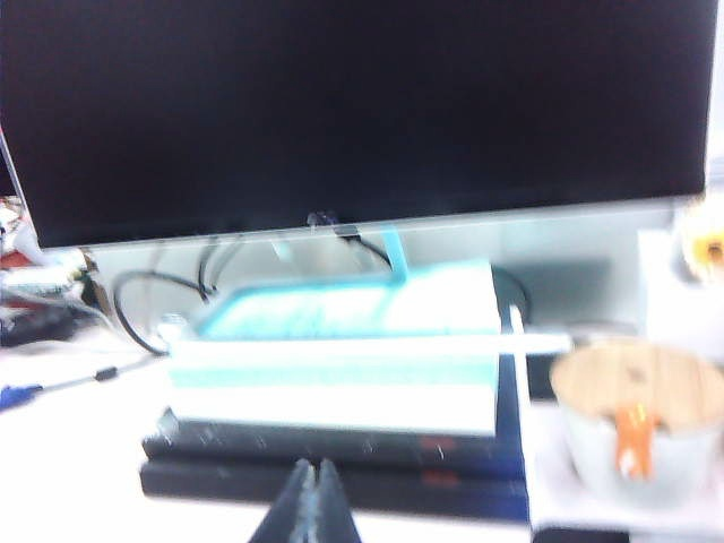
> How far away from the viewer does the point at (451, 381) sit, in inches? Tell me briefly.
14.3 inches from the camera.
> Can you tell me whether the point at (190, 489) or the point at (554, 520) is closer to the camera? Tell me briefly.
The point at (554, 520) is nearer the lens.
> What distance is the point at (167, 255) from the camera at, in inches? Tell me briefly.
Its depth is about 25.1 inches.
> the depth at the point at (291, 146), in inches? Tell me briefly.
The camera is 15.1 inches from the point at (291, 146).
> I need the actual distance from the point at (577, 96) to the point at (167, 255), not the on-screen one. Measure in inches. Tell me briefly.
Roughly 19.5 inches in a straight line.
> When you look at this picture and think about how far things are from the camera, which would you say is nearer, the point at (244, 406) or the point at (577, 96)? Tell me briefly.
Closer: the point at (577, 96)
